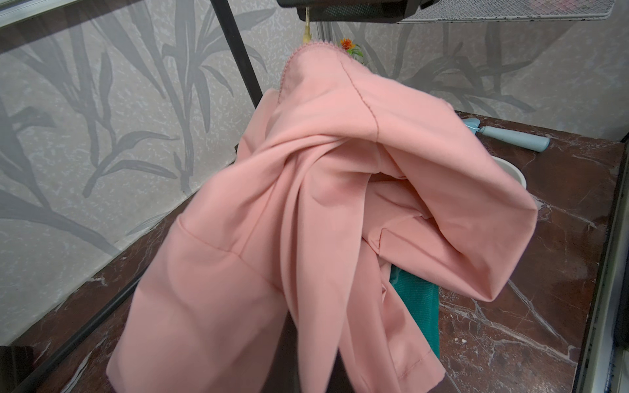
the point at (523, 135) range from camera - 0.427 metres
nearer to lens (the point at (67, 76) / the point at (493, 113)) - the point at (67, 76)
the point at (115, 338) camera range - 0.383 metres
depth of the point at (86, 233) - 0.480 metres
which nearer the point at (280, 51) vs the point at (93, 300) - the point at (93, 300)
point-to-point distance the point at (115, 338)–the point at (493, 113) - 0.921 metres
